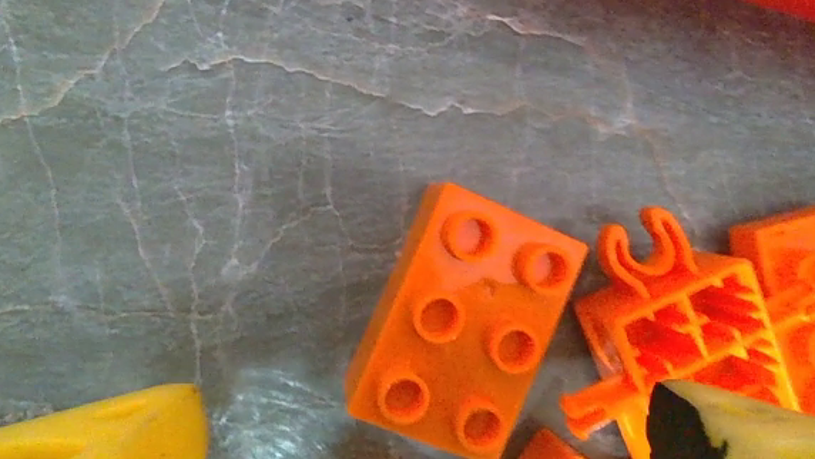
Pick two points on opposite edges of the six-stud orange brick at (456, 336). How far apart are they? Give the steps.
Physical size ~ 4.7 cm
Endpoints: (413, 438), (511, 211)
Apparent size = sqrt((511 - 413)**2 + (438 - 211)**2) = 247 px
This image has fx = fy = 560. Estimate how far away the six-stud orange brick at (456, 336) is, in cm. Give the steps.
Depth = focal length * physical size / apparent size = 560 * 4.7 / 247 = 10.7 cm
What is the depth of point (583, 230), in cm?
13.1
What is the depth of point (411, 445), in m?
0.126
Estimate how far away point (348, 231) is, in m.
0.122
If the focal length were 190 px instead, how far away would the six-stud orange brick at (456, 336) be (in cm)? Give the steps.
Depth = focal length * physical size / apparent size = 190 * 4.7 / 247 = 3.6 cm
